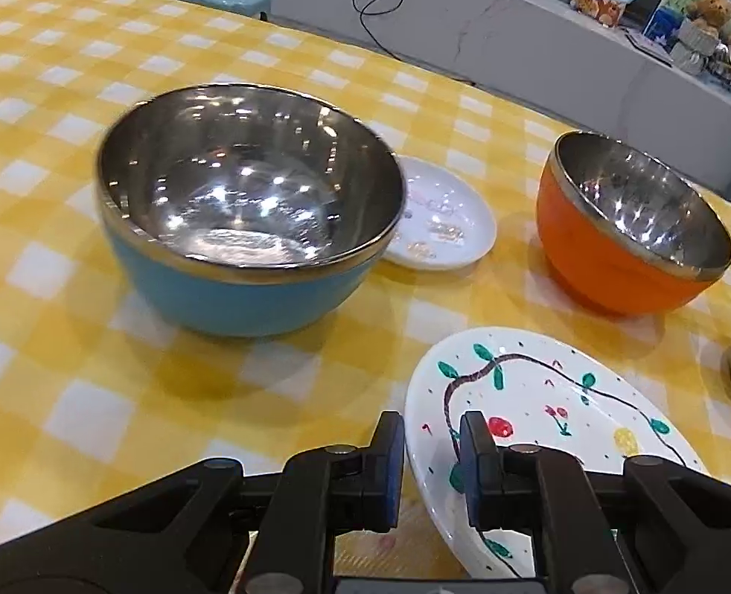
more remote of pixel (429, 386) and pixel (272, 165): pixel (272, 165)
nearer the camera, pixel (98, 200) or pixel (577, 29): pixel (98, 200)
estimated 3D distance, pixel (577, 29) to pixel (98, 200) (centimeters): 153.4
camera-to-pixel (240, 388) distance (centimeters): 21.6
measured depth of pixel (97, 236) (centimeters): 24.9
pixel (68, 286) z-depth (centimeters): 22.5
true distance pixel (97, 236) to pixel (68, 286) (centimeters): 3.4
